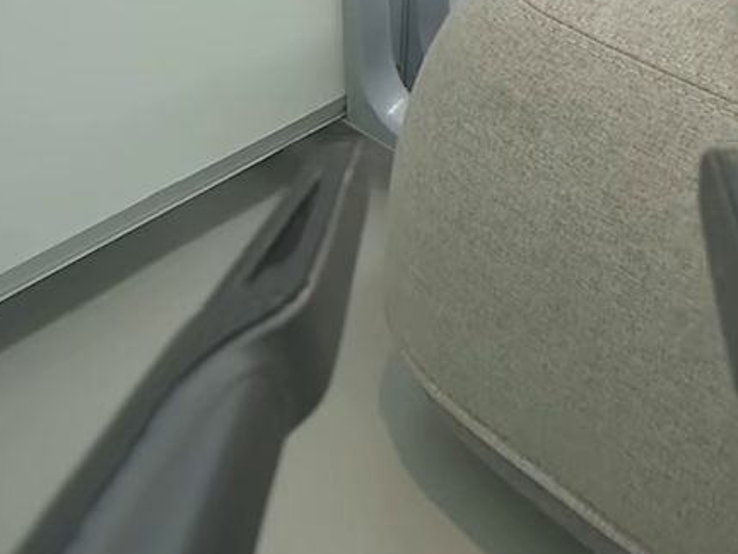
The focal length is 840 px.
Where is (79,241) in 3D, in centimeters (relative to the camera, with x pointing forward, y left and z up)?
(57.3, 18.3, 2.5)

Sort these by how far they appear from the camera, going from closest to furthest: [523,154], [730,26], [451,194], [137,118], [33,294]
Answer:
[730,26]
[523,154]
[451,194]
[137,118]
[33,294]

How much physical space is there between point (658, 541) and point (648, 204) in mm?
157

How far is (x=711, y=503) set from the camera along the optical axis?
31.9 centimetres

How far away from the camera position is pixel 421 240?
0.388 m

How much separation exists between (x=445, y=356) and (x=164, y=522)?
13.69 inches

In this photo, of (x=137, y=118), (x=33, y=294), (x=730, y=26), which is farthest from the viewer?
(x=33, y=294)

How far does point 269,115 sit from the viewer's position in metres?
0.632

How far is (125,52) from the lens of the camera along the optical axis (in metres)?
0.515

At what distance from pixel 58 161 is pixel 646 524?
0.388m

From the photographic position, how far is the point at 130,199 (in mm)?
583

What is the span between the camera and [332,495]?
1.728ft

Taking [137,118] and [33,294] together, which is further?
[33,294]

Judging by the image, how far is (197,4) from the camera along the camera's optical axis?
1.745 ft

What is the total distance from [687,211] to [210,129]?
0.402 metres

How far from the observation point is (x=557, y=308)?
330 millimetres

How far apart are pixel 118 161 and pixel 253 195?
159 mm

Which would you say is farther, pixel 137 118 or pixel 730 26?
pixel 137 118

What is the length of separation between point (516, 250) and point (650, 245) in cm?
6.2

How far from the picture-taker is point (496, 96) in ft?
1.059

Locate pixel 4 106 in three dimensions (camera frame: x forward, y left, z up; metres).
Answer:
(0.482, 0.198, 0.095)

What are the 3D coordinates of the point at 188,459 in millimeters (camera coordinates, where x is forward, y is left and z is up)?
(72, 14, -14)

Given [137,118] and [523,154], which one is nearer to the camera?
[523,154]
